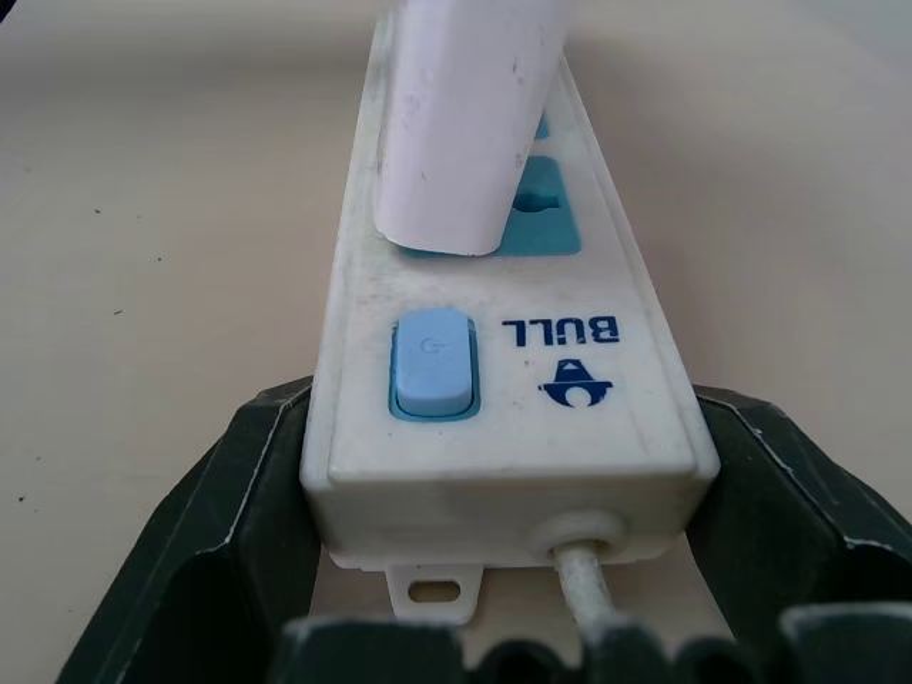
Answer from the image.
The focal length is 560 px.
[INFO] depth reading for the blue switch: 3.1 inches
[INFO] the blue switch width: 0.4 inches
